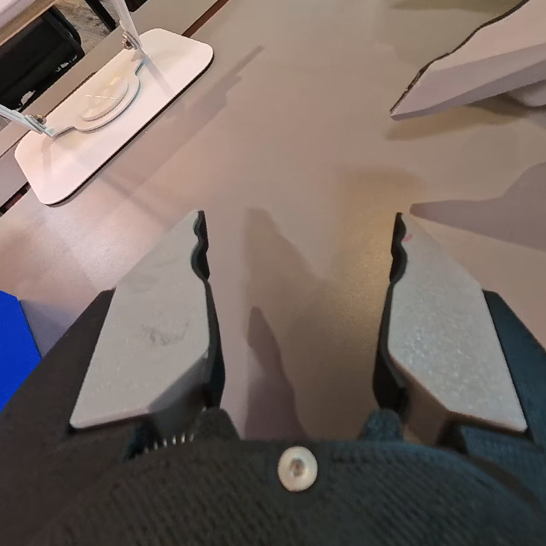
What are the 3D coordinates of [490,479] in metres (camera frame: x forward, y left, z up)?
(0.050, -0.033, -0.030)

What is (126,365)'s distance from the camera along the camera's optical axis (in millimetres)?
75

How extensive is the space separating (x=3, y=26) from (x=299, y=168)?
208 mm

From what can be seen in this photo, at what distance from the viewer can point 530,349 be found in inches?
2.75

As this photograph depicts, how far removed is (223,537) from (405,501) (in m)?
0.025

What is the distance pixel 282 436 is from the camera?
0.524 feet

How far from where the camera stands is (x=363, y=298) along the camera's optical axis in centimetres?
16.7

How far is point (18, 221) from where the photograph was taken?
1.096ft

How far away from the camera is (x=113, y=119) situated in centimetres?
33.7

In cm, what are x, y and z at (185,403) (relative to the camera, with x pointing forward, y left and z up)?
(7.3, 1.7, -2.6)

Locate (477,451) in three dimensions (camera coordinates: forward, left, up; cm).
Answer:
(5.6, -3.5, -3.0)

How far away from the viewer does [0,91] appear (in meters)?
1.517

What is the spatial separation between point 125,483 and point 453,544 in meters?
0.046

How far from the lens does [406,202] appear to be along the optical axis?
0.175 meters

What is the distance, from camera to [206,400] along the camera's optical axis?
0.257 ft
